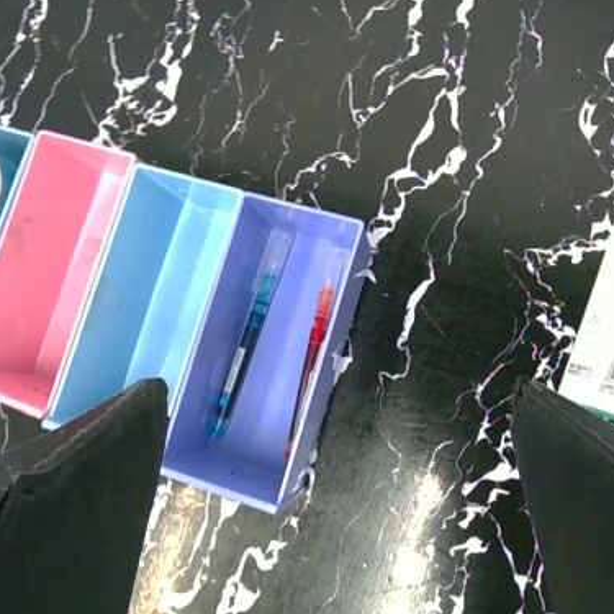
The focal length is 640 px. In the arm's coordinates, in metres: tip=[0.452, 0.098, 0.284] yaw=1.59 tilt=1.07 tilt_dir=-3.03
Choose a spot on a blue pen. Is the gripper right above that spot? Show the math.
Blue pen: pixel (275, 254)
Going straight down, the gripper lands at: (416, 419)
Offset right in the picture ≈ -0.090 m
Offset up in the picture ≈ 0.112 m
Picture right, in the arm's axes = (cos(yaw), sin(yaw)) = (cos(1.59), sin(1.59)) = (-0.019, 1.000)
Picture up, in the arm's axes = (-sin(yaw), cos(yaw)) = (-1.000, -0.019)
Move = offset right · picture right + offset up · picture up = -0.090 · (-0.019, 1.000) + 0.112 · (-1.000, -0.019) = (-0.110, -0.092) m
Target = tip + move = (0.452, 0.098) + (-0.110, -0.092) = (0.342, 0.006) m
Distance to move = √((-0.110)² + (-0.092)²) = 0.143 m
Lined up (within 0.02 m)? 0.143 ≥ 0.02, so no
